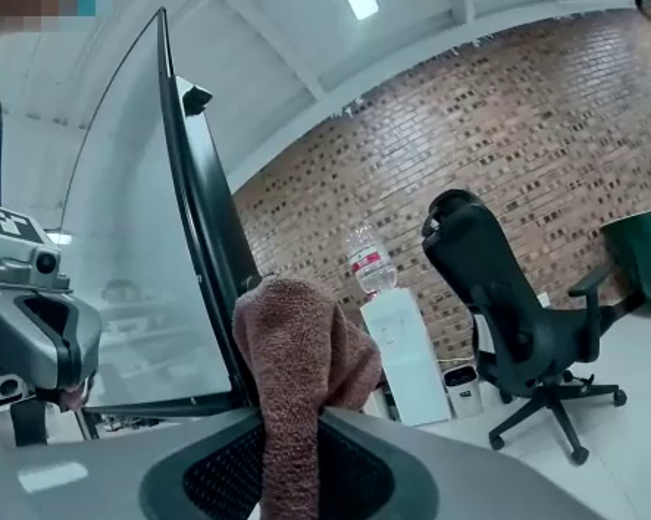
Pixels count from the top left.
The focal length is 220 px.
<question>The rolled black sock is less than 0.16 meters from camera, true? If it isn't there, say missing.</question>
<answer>missing</answer>
<question>Calculate the distance from point 409,293 to point 294,328. I need it in m. A rough figure will do.</question>
<answer>Around 1.2 meters</answer>
<question>i need the depth for point 376,137
I need it in m. A rough figure will do.</question>
<answer>Around 1.7 meters</answer>
